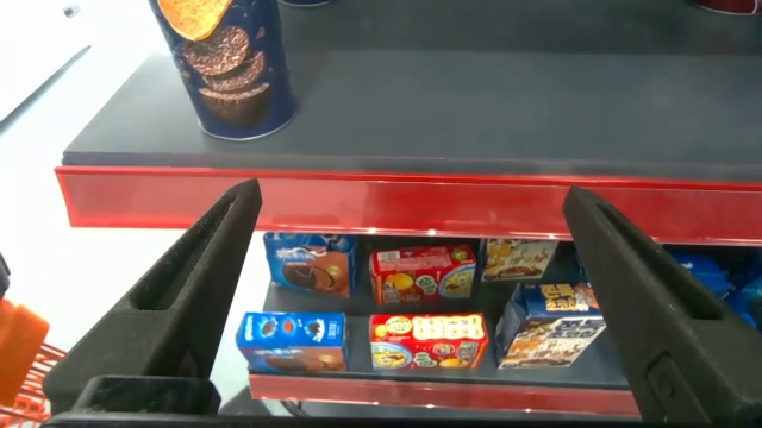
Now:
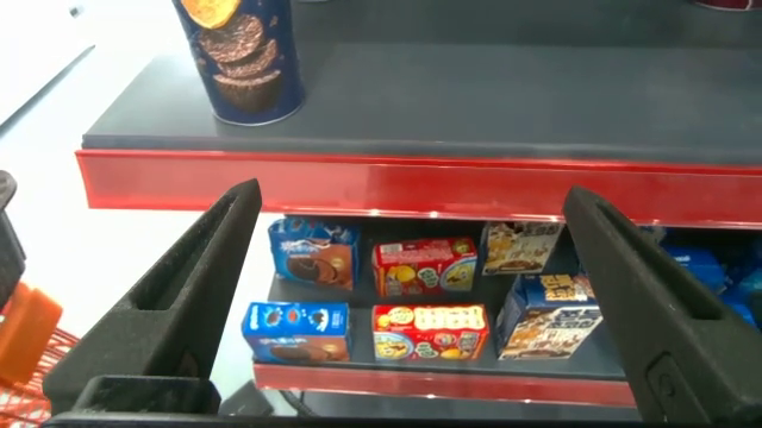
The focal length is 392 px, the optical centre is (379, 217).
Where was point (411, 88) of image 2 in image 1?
[407, 99]
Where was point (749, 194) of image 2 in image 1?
[759, 210]
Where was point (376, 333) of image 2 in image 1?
[374, 343]
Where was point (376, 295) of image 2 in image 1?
[374, 303]
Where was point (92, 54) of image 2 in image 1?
[87, 55]
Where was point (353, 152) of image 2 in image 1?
[346, 168]
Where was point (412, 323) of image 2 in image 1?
[410, 333]
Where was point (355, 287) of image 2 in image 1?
[352, 294]
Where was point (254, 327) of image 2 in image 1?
[249, 338]
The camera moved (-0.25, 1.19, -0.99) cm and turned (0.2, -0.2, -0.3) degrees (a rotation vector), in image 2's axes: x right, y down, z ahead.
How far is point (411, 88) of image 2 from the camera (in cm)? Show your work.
Match in image 1: (407, 99)
Lens distortion: small
Without the rotation = (407, 99) rotated by (-0.2, 0.2, 0.3) degrees = (409, 101)
Disparity in y = 101 - 88 = 13 px
Pixels from centre = 101 - 217 = -116 px
Depth = (focal length * move down - pixels from centre * move ahead) / disparity = (392 * 1.19 - (-116) * (-0.99)) / 13 = (466.48 - 114.84) / 13 = 351.64 / 13 = 27.0 cm
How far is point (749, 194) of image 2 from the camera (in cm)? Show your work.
Match in image 1: (759, 210)
Lens distortion: small
Without the rotation = (759, 210) rotated by (-0.2, 0.2, 0.3) degrees = (762, 213)
Disparity in y = 213 - 194 = 19 px
Pixels from centre = 213 - 217 = -4 px
Depth = (focal length * move down - pixels from centre * move ahead) / disparity = (392 * 1.19 - (-4) * (-0.99)) / 19 = (466.48 - 3.96) / 19 = 462.52 / 19 = 24.3 cm
